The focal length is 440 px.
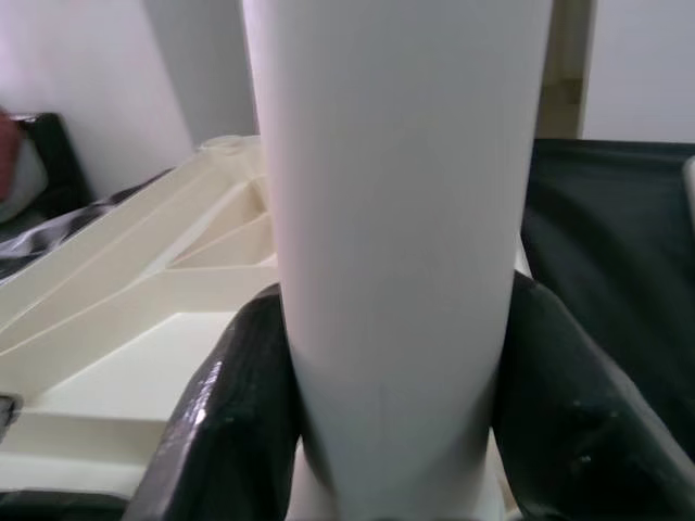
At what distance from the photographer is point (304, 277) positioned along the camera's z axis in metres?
0.062

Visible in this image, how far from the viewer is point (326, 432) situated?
0.230 feet

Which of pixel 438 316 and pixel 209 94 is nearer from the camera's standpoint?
pixel 438 316

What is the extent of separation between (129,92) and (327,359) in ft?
3.147

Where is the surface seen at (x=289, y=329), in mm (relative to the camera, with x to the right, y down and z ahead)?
(-9, 12, 68)

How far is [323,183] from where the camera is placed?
2.26 inches

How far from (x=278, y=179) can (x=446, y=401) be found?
4.1 centimetres

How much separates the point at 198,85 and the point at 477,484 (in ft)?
2.867

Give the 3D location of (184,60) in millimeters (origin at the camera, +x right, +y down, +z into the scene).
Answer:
(-302, -357, 804)

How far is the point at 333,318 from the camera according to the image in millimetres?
62

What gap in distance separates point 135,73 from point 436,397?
0.954m

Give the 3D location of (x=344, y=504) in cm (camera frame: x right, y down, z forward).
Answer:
(-0.1, 4.2, 7.4)

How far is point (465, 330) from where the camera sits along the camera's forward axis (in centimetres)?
6.2

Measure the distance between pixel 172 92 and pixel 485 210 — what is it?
35.26 inches

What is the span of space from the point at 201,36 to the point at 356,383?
0.879 meters

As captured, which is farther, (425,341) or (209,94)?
(209,94)

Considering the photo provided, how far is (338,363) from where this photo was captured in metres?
0.064

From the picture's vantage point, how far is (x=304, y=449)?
75 millimetres

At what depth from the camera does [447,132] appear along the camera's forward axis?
55mm

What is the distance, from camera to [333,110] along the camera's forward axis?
0.055 meters
